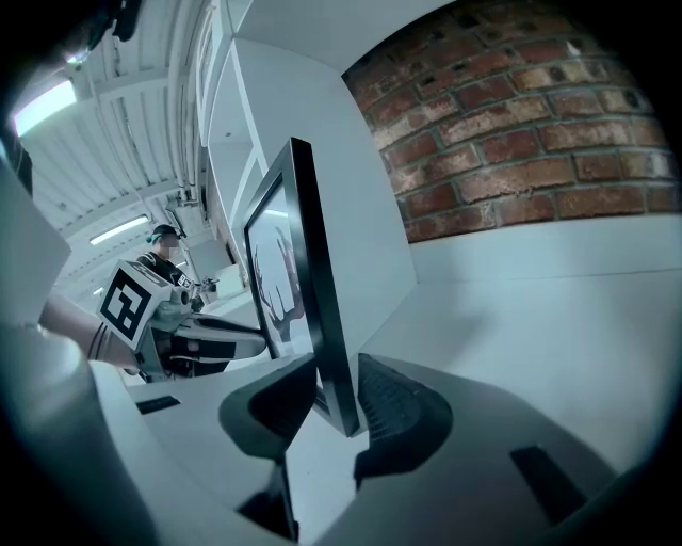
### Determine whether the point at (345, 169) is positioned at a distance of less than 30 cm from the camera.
yes

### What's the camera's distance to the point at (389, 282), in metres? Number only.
0.233

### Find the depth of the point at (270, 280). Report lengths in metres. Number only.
0.138

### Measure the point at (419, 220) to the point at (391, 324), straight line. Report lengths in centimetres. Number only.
25.3

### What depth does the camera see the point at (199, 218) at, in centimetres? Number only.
266.6

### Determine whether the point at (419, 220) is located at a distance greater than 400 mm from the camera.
no

